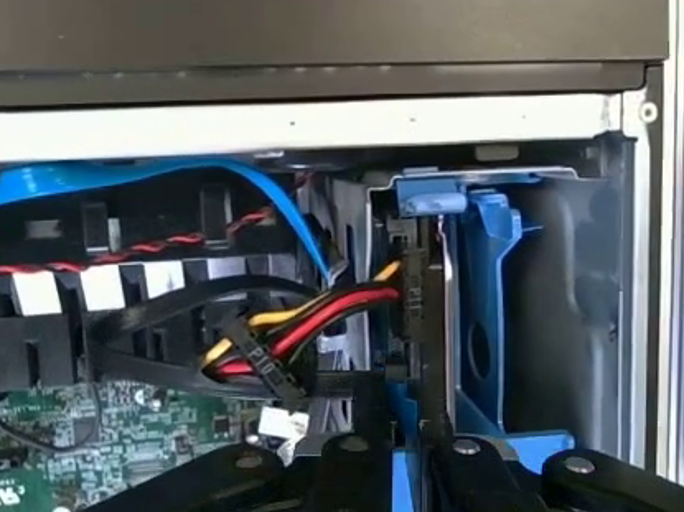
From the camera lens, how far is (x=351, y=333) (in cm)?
21.5

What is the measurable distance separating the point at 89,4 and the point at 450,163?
0.314 ft

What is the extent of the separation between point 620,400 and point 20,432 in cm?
24.3

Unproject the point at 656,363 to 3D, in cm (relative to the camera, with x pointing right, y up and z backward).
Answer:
(8.4, -2.8, -17.3)

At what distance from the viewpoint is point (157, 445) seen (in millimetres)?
308

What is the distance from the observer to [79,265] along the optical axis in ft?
0.672

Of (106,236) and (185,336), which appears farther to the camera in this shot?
(185,336)

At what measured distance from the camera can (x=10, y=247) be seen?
0.204m

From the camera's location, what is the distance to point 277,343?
5.32 inches

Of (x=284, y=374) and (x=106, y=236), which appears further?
(x=106, y=236)

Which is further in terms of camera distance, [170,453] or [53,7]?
[170,453]

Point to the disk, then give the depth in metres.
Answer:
(424, 311), 0.177 metres

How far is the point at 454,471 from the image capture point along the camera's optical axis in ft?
0.339

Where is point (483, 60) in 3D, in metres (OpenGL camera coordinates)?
(0.033, 0.046, -0.148)

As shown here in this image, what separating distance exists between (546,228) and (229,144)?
119 mm

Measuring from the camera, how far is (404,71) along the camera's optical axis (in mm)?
148

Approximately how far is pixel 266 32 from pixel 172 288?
0.107 meters

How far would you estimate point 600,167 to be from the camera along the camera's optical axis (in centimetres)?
17.9
